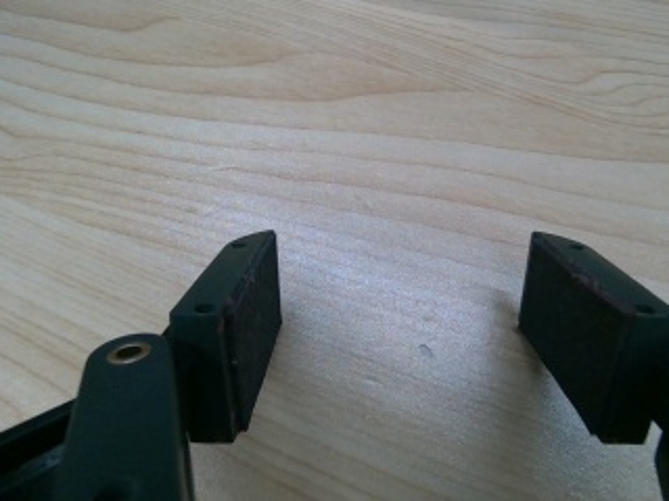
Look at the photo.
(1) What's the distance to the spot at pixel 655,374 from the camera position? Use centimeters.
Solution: About 6.1 centimeters
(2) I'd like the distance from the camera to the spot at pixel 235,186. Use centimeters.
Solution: About 12.6 centimeters
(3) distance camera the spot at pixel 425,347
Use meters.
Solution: About 0.101 meters
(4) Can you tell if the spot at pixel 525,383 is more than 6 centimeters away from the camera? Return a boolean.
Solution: True
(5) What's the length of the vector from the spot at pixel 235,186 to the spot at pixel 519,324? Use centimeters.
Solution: About 8.1 centimeters
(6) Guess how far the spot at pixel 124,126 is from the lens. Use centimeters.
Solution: About 14.0 centimeters
